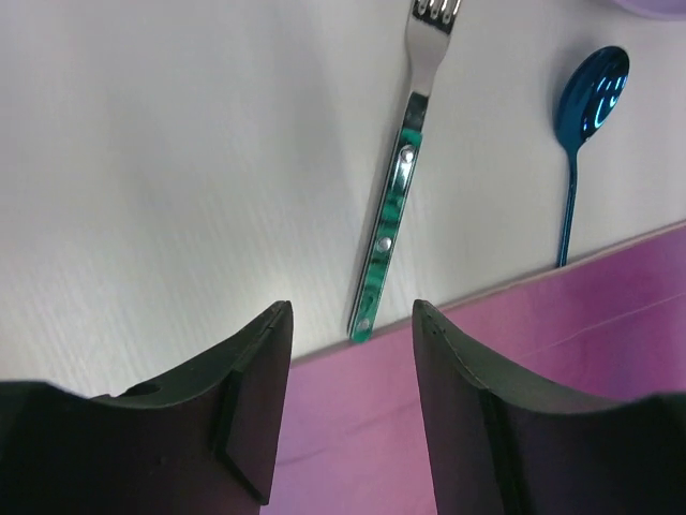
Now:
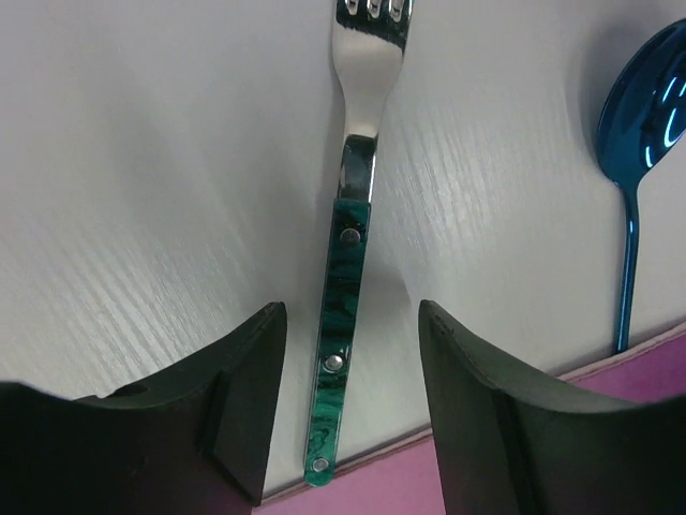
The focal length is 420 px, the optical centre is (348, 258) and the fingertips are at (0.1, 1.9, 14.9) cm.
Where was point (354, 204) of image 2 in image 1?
[412, 133]
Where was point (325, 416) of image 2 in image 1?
[372, 286]
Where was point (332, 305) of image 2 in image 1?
[389, 201]
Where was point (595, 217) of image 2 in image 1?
[550, 169]
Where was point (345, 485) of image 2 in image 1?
[378, 346]
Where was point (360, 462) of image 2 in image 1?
[388, 331]
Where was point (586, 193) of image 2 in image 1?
[545, 154]
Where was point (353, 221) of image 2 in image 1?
[410, 144]
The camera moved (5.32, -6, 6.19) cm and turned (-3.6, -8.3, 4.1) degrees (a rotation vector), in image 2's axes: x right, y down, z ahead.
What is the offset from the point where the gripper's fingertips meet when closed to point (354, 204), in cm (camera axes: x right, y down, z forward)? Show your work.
Match in image 1: (412, 133)
Lens distortion: small
With the camera's turn undone = (412, 133) rotated by (3.6, 8.3, -4.1) degrees = (467, 92)
Parallax in x = 467 - 354 = 113 px
Pixels from centre = 467 - 348 = 119 px
Depth = (focal length × move right - pixels from centre × move ahead) / parallax = (420 × 5.32 - 119 × 6.19) / 113 = (2234.4 - 736.61) / 113 = 1497.79 / 113 = 13.3 cm
Right of the camera = (x - centre x) × depth / focal length = (354 - 348) × 13.3 / 420 = 0.2 cm
Down from the camera = (y - centre y) × depth / focal length = (204 - 258) × 13.3 / 420 = -1.7 cm
Offset = (right, down, depth) - fingertips = (0.2, -1.7, 13.3) - (0.1, 1.9, 14.9) = (0.1, -3.6, -1.6) cm
Between the fingers? no
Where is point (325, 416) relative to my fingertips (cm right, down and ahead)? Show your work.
Match in image 1: (372, 286)
Lens distortion: small
With the camera's turn undone = (372, 286) rotated by (3.6, 8.3, -4.1) degrees = (435, 256)
Parallax in y = 256 - 416 = -160 px
Pixels from centre = 256 - 258 = -2 px
Depth = (focal length × move down - pixels from centre × move ahead) / parallax = (420 × (-6) - (-2) × 6.19) / (-160) = (-2520 - (-12.38)) / (-160) = -2507.62 / (-160) = 15.7 cm
Right of the camera = (x - centre x) × depth / focal length = (325 - 348) × 15.7 / 420 = -0.9 cm
Down from the camera = (y - centre y) × depth / focal length = (416 - 258) × 15.7 / 420 = 5.9 cm
Offset = (right, down, depth) - fingertips = (-0.9, 5.9, 15.7) - (0.1, 1.9, 14.9) = (-1.0, 4.0, 0.8) cm
Between the fingers? no
